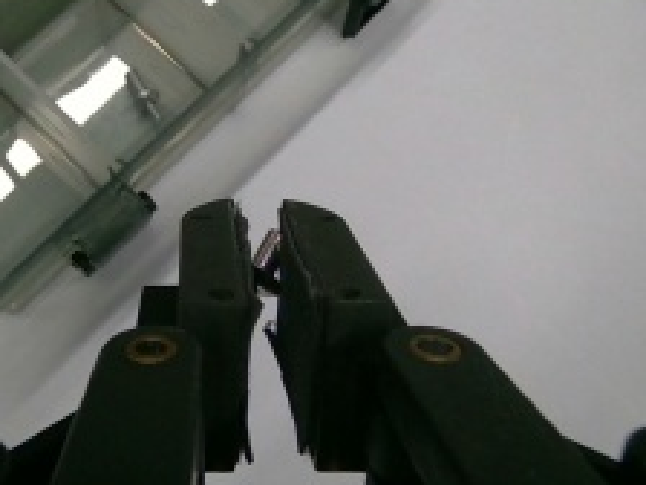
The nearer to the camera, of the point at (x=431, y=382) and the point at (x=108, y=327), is the point at (x=431, y=382).
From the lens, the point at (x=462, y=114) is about 0.227 meters away.
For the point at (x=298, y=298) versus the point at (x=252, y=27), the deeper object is the point at (x=252, y=27).
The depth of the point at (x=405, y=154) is 0.218 meters.
